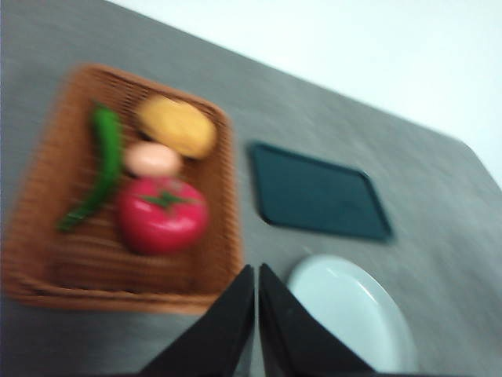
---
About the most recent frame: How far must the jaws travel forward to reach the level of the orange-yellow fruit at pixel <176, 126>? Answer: Approx. 12.6 inches.
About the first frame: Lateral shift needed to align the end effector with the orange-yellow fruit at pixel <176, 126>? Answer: Something like 3.8 inches to the left.
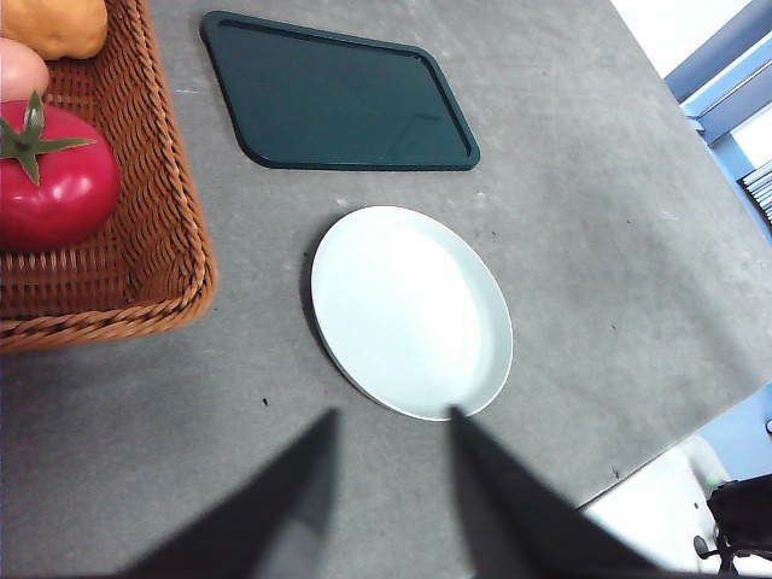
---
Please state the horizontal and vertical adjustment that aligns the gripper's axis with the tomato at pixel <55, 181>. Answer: Shift 6.7 inches to the left and 1.0 inches up.
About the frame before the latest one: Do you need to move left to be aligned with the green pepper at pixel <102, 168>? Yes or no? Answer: Yes.
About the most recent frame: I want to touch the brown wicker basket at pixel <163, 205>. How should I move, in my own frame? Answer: The move is 5.4 inches to the left, 0.2 inches up and 8.5 inches forward.
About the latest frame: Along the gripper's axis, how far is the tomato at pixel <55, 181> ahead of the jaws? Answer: 6.8 inches forward.
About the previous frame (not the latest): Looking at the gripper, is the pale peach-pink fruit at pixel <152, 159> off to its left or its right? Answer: Hmm, left.
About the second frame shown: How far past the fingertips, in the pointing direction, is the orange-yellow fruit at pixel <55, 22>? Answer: I'd say 10.8 inches.
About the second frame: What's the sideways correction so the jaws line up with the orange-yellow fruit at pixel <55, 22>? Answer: Roughly 8.4 inches to the left for the orange-yellow fruit at pixel <55, 22>.
